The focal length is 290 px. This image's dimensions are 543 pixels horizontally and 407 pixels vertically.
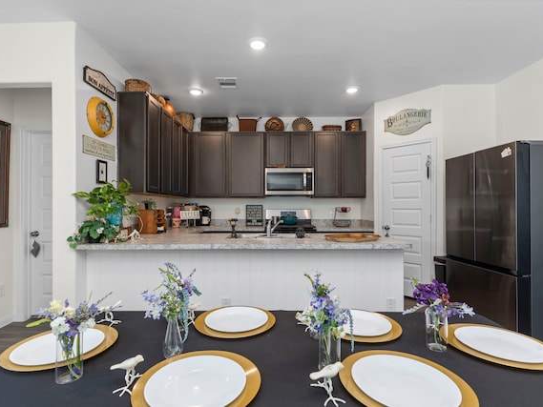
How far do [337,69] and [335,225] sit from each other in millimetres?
2310

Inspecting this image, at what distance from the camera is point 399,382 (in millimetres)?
761

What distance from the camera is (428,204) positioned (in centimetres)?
356

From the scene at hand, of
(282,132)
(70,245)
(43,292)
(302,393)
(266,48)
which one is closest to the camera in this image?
(302,393)

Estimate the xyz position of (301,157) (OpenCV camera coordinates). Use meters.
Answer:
(0.43, -0.67, 4.26)

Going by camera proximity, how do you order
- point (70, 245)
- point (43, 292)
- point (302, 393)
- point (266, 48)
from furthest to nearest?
point (43, 292)
point (266, 48)
point (70, 245)
point (302, 393)

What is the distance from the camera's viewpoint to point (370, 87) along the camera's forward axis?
11.3ft

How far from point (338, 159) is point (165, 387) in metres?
3.91

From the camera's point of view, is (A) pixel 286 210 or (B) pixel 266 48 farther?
(A) pixel 286 210

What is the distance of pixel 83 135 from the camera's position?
2.20m

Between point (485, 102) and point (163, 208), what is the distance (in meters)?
4.21

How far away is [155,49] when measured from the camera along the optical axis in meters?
2.52

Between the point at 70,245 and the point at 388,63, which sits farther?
the point at 388,63

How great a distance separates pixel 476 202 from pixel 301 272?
1.78 m

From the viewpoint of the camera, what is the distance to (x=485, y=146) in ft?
11.4

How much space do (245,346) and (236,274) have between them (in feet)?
4.31

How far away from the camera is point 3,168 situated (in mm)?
2787

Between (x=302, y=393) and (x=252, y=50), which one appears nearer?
(x=302, y=393)

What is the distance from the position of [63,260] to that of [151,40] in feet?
6.18

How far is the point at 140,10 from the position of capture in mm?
2014

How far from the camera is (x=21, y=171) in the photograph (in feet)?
9.57

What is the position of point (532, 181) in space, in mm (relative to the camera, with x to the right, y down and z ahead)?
(2010, -169, 2280)

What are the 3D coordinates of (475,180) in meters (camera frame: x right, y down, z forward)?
(1.87, -0.21, 2.70)
